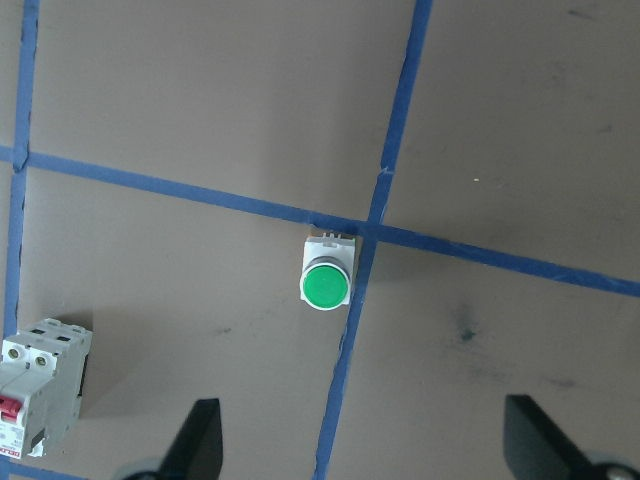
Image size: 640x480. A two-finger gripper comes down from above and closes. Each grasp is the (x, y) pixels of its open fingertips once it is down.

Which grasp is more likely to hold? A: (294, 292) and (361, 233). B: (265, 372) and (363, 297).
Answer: A

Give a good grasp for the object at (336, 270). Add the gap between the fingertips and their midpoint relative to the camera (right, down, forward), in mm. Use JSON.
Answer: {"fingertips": [[286, 264], [370, 269]], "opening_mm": 51, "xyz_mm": [2, 18, 278]}

